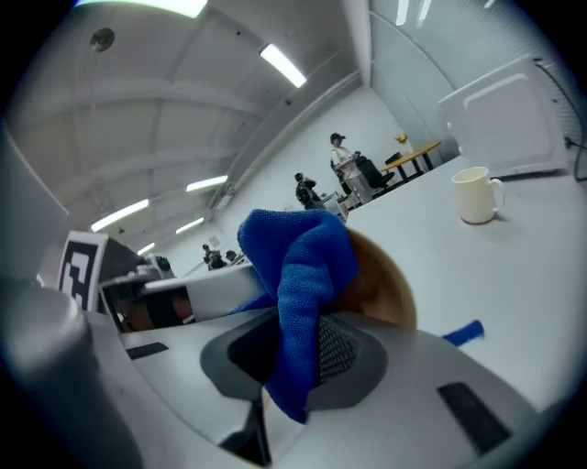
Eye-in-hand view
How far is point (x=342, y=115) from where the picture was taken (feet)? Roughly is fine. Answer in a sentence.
The range from the camera to point (x=342, y=115) is 9 feet.

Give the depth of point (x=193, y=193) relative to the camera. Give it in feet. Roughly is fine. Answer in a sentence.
Looking through the camera, point (x=193, y=193) is about 13 feet away.

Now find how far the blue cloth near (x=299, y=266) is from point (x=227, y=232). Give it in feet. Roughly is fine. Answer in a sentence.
The estimated distance from the blue cloth near (x=299, y=266) to point (x=227, y=232) is 22 feet.

